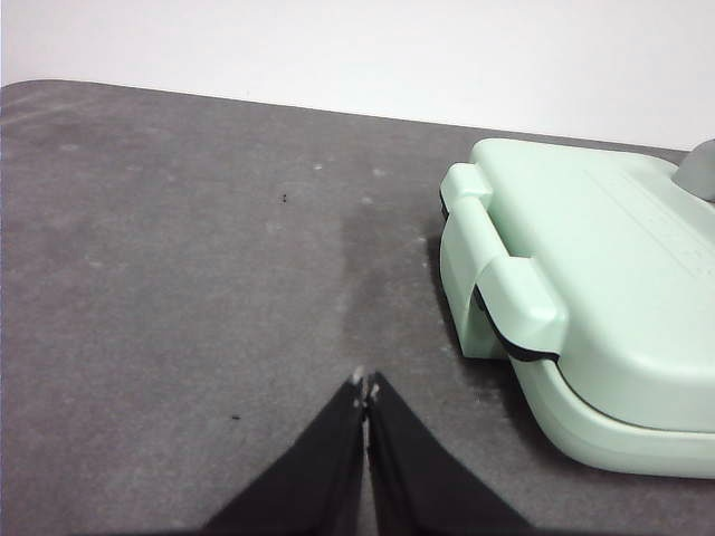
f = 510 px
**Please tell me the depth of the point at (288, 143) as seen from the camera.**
Approx. 0.57 m.

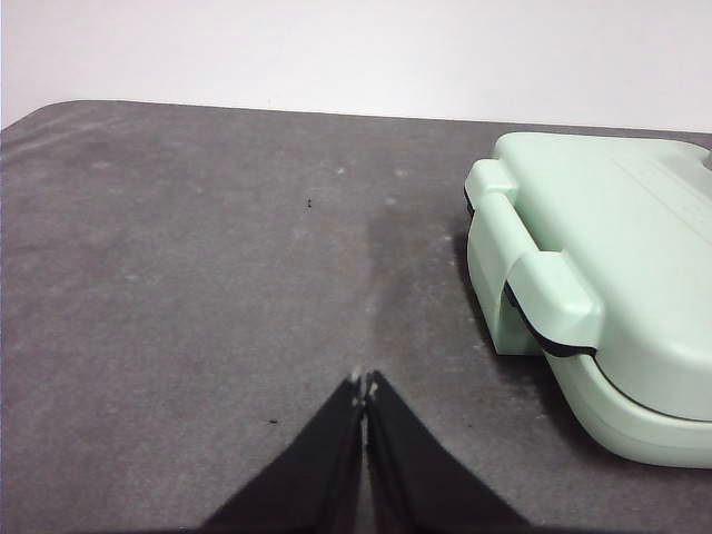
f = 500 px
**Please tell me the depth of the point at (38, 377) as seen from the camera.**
Approx. 0.27 m.

